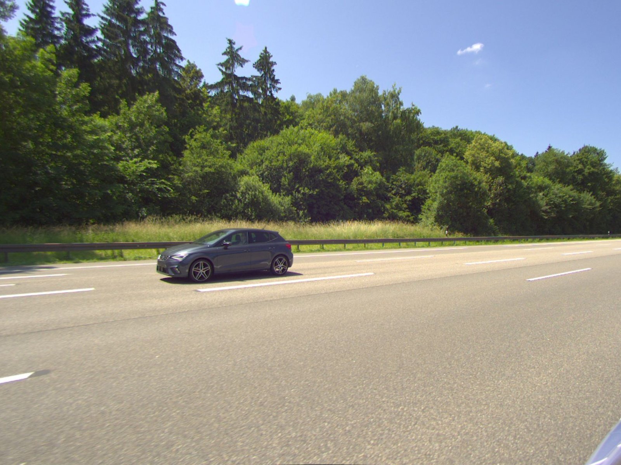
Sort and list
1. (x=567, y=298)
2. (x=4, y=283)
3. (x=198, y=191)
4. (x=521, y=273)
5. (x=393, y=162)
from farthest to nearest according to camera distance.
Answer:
(x=393, y=162), (x=198, y=191), (x=521, y=273), (x=4, y=283), (x=567, y=298)

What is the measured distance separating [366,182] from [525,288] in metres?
39.0

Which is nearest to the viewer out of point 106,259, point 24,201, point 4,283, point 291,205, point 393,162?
point 4,283

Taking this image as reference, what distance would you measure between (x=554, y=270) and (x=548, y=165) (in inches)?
2567

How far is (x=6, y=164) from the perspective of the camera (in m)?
24.7

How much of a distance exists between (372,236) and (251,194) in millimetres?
11334

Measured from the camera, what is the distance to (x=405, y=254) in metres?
21.9

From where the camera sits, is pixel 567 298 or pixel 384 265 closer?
pixel 567 298

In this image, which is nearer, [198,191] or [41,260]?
[41,260]

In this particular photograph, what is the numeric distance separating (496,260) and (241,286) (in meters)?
13.6

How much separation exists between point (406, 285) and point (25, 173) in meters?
27.5

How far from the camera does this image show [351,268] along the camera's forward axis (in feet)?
46.4

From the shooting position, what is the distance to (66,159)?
1135 inches

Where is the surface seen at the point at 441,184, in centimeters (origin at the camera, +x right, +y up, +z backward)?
(1478, 521, -4280)

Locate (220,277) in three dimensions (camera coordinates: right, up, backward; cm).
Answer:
(-250, -120, -1083)

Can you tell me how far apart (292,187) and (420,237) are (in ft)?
45.2

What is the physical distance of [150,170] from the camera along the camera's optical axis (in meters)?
34.3

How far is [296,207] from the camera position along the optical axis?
129 feet

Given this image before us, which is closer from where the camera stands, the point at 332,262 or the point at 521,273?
the point at 521,273

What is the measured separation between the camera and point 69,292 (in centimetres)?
869

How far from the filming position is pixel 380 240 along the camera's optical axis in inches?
1107

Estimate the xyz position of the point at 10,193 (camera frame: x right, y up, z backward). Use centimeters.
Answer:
(-1886, 235, -2496)

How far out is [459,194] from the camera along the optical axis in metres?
44.2
